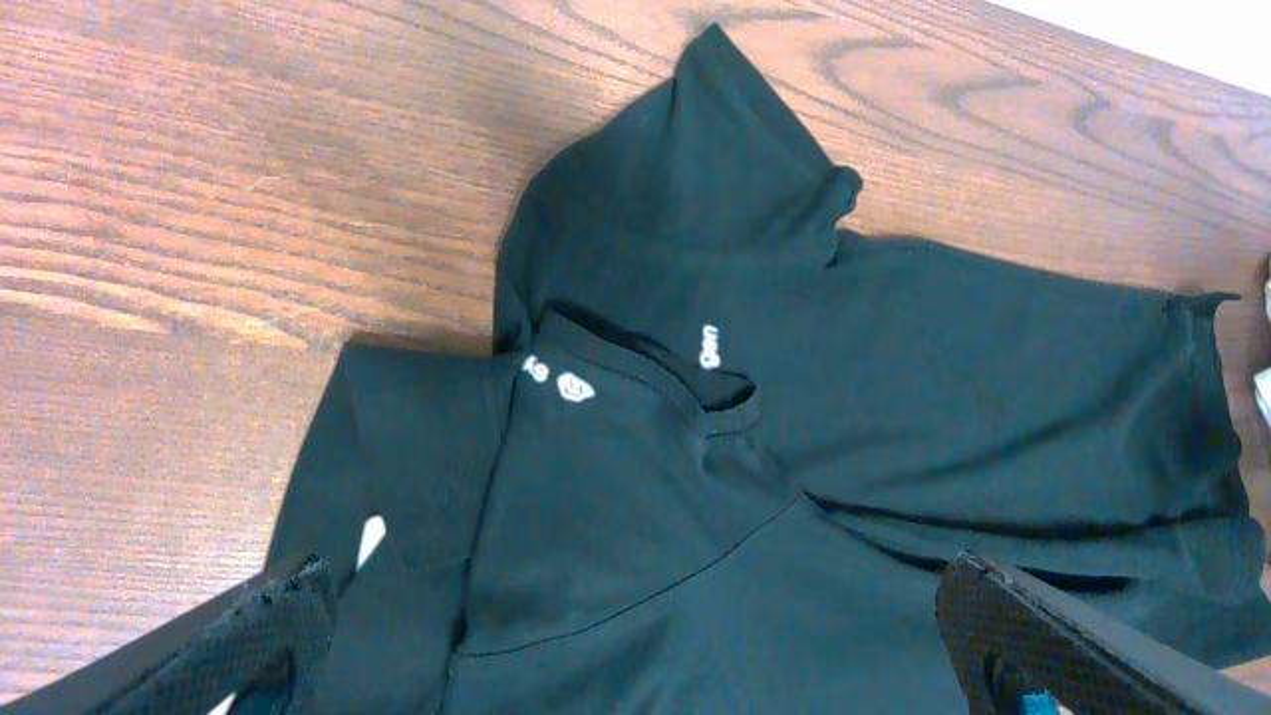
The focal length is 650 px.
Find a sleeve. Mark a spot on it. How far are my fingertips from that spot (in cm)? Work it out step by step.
Where the fingertips would meet: at (634, 587), depth ~ 9.5 cm
Sleeve: at (400, 449), depth ~ 30.5 cm
Ahead = object depth - fingertip depth = 30.5 - 9.5 = 21.0 cm
Right of the fingertips ~ -11.3 cm
Down from the fingertips ~ 0.9 cm
Distance = sqrt(ahead**2 + right**2 + down**2) = sqrt(21.0**2 + (-11.3)**2 + 0.9**2) = 23.9 cm
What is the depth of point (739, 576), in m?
0.347
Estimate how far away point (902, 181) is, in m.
0.452
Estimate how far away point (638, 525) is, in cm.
33.5
